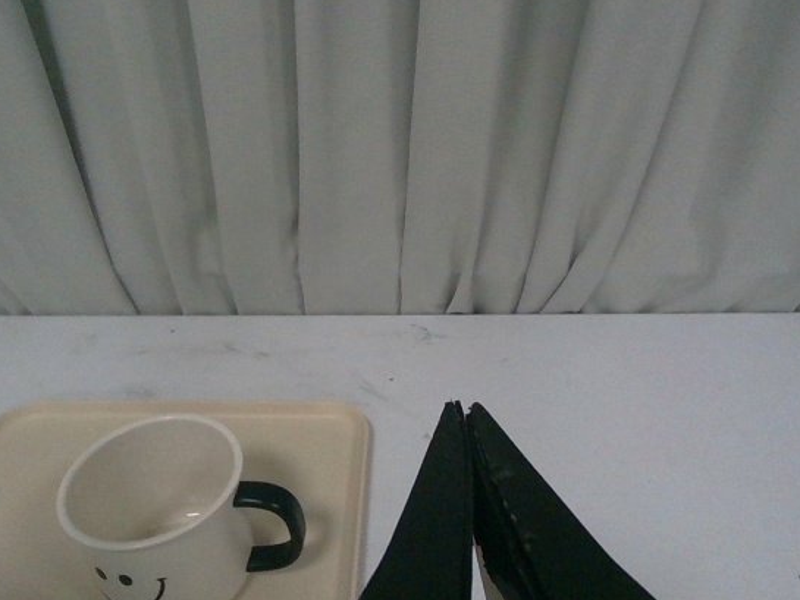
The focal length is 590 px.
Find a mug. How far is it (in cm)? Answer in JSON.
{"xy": [151, 499], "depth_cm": 36.8}
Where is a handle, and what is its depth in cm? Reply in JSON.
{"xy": [256, 495], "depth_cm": 31.8}
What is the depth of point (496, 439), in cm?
8.6
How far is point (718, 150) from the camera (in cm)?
50.6
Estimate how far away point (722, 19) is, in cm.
44.1
